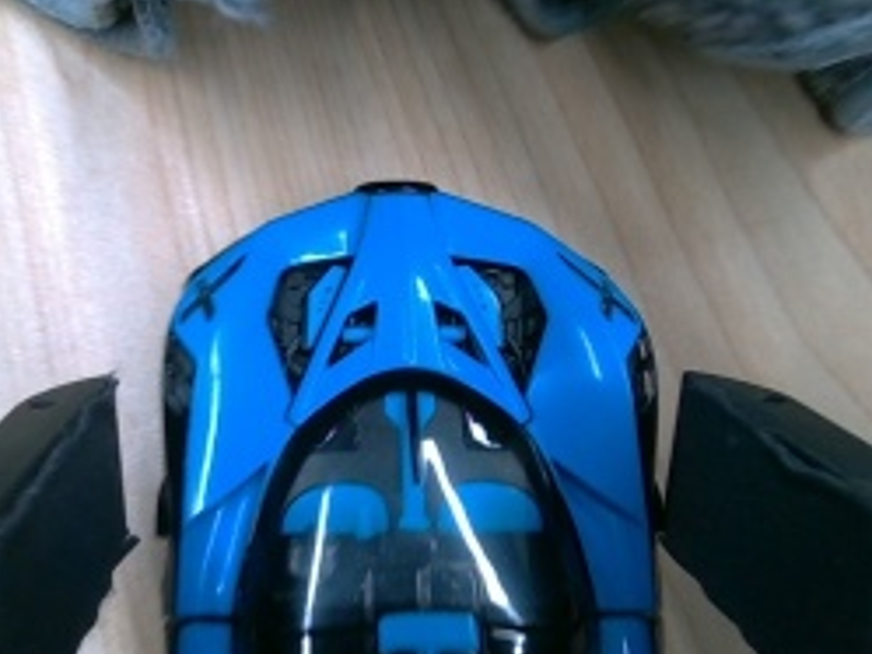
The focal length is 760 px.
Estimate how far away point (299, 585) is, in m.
0.08
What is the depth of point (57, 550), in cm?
7.3
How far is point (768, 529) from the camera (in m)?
0.08
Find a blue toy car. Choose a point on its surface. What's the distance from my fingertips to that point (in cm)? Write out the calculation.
Where the fingertips would meet: pixel (388, 408), depth ≈ 11.2 cm
Blue toy car: pixel (407, 501), depth ≈ 8.2 cm
Ahead = object depth − fingertip depth = 8.2 − 11.2 = -3.0 cm
Right of the fingertips ≈ 0.0 cm
Down from the fingertips ≈ 0.8 cm
Straight-line distance = √(ahead² + right² + down²) = √((-3.0)² + 0.0² + 0.8²) = 3.1 cm
